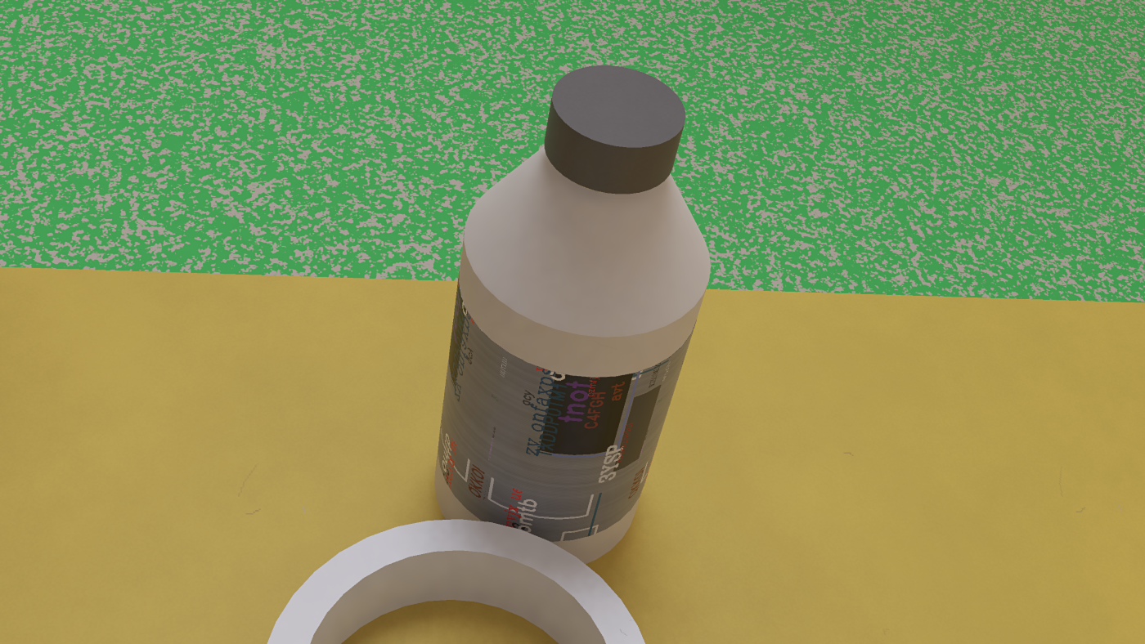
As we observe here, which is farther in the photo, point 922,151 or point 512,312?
point 922,151

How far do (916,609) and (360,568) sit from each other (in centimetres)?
16.2

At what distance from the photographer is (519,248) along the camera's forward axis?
289 millimetres

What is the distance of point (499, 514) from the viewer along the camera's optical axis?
0.34 metres

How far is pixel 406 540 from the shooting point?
32.8 centimetres

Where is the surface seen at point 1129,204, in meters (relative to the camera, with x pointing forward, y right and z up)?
(1.963, 0.864, 0.182)

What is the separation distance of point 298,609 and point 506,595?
5.9 centimetres

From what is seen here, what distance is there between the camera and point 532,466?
323 millimetres

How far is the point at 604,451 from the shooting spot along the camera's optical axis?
0.32 metres

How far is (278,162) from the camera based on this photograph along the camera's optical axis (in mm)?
1728

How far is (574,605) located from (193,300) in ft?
0.55

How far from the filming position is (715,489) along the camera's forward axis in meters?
0.39

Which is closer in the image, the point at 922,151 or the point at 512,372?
the point at 512,372

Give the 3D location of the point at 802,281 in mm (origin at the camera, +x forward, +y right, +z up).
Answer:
(1720, 313, 55)

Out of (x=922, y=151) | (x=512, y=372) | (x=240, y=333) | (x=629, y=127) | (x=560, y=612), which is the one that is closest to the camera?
(x=629, y=127)

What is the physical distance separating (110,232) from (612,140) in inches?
56.84

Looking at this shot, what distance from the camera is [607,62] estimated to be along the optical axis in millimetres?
2018
